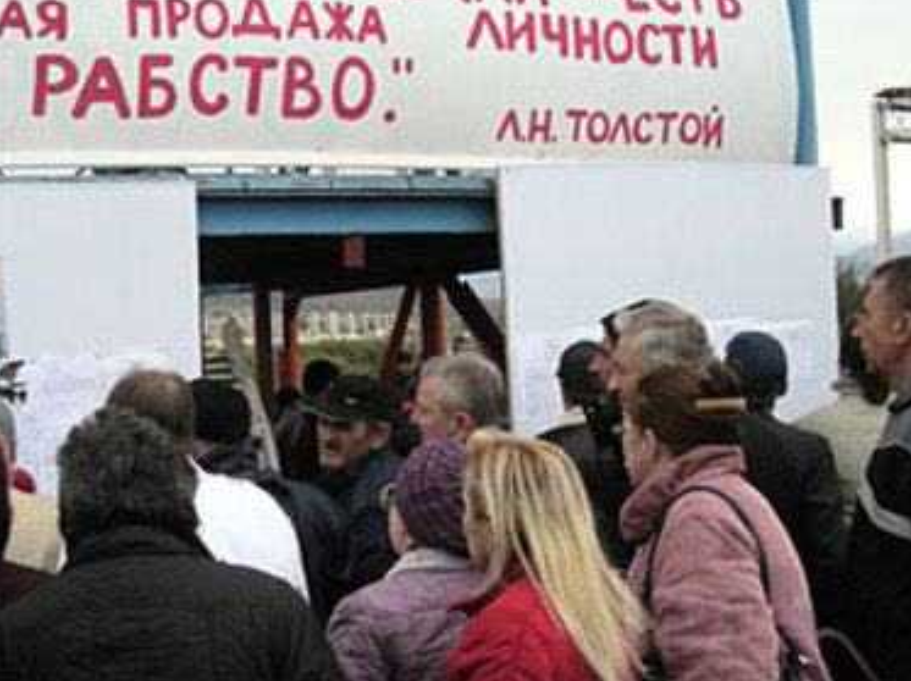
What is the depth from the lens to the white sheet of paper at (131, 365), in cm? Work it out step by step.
Edge pixels: (103, 392), (176, 365)
Real size across the view ≈ 38.2 cm
Apparent size = √((176 - 103)² + (392 - 365)²) = 78 px
Focal length ≈ 1250 px
Distance from the camera = focal length × real size / apparent size = 1250 × 38.2 / 78 = 612.2 cm
